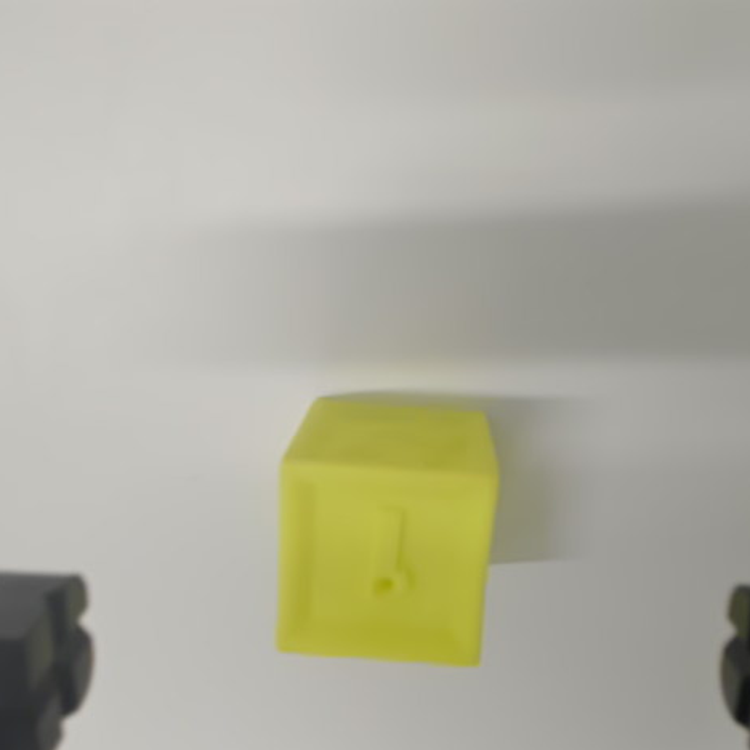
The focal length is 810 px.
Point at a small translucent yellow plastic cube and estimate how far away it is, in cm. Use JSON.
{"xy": [390, 487], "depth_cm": 20.1}
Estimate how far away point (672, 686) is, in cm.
27.2
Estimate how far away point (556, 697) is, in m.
0.28
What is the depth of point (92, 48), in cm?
22.1
